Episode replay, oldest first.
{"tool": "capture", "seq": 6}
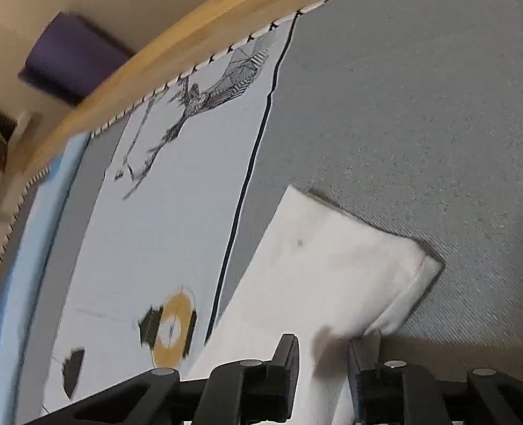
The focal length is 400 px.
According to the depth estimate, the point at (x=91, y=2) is 88.5 cm from the camera.
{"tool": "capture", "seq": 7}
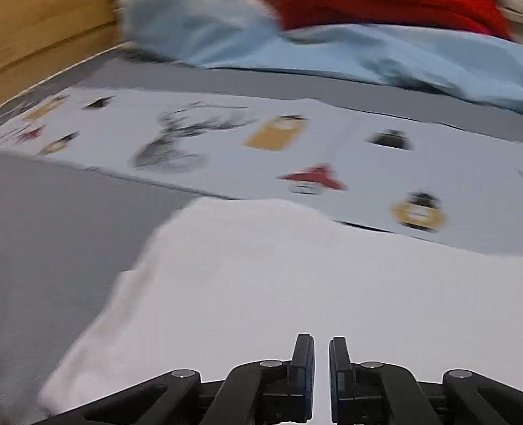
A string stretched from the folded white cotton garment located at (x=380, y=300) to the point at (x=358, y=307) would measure 1.9 cm.
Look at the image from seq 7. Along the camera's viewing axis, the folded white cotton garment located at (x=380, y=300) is 31.1 cm out.
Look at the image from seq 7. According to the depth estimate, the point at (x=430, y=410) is 6.7 cm from the camera.
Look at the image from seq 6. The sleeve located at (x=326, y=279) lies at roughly 18.9 cm from the camera.
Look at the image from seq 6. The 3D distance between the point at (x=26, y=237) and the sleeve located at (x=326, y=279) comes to 77.2 cm.
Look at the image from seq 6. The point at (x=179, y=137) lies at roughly 39.7 cm from the camera.
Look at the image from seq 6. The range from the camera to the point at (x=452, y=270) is 15.1 cm.
